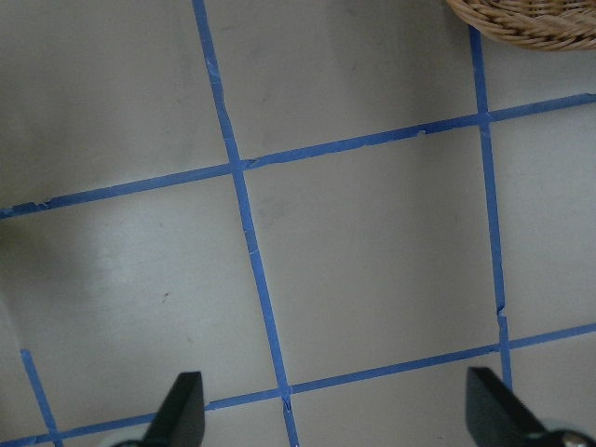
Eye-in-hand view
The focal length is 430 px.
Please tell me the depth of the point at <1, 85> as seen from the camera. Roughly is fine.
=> The depth is 378 mm.
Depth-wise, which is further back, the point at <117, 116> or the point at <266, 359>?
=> Farther: the point at <266, 359>
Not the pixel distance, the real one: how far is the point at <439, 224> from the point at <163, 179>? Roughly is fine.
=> Roughly 268 mm in a straight line.
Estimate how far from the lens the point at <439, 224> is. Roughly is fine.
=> I'd estimate 426 mm.
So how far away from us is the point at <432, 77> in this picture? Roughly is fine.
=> Estimated at 396 mm.
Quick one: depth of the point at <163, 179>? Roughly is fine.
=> The camera is 402 mm from the point at <163, 179>.
